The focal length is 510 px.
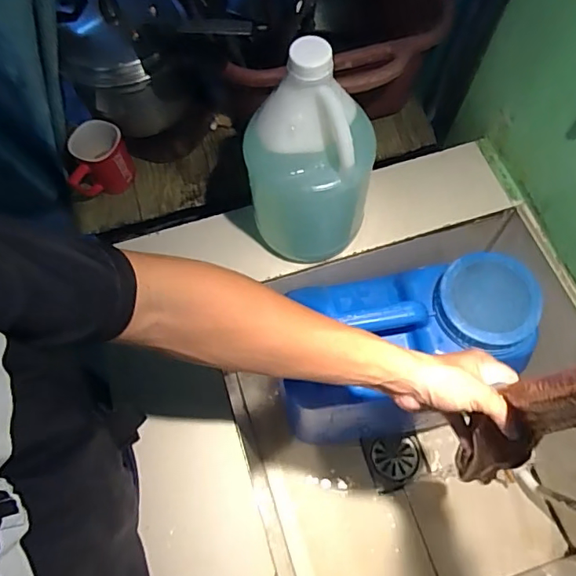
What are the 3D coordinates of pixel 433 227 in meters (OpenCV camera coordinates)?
(0.207, -0.087, 0.729)

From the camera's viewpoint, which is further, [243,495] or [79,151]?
[79,151]

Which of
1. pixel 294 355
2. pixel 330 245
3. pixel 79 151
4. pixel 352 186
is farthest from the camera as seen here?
pixel 79 151

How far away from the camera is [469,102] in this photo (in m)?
0.77

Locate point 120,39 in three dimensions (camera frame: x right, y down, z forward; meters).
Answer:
(-0.233, -0.346, 0.712)

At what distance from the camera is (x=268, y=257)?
2.344 ft

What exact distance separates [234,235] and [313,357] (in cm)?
33.8

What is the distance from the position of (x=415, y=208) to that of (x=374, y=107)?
8.42 inches

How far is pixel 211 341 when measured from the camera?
408 mm

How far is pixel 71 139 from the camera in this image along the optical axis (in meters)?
0.77

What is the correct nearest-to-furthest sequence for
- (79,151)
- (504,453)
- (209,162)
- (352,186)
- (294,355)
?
(294,355) < (504,453) < (352,186) < (79,151) < (209,162)

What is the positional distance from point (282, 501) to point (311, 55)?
73.8 cm

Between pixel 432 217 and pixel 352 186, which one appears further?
pixel 432 217

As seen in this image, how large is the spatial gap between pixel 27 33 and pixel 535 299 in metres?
0.70

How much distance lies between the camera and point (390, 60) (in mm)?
686

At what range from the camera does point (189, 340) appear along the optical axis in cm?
40.7

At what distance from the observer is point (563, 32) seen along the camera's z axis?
0.59 metres

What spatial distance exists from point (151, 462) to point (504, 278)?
0.48m

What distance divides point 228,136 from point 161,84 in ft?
0.65

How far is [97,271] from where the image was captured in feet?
1.13

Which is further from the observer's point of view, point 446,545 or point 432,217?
point 446,545

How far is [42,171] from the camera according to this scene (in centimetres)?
86.9

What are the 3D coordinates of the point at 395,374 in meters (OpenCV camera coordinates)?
(0.093, 0.076, 0.446)
